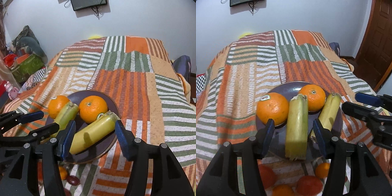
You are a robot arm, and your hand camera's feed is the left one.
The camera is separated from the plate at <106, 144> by 15.6 cm.
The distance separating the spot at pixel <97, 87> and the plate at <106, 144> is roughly 17.5 cm.
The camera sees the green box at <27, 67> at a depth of 105.9 cm.
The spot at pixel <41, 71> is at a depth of 72.3 cm.
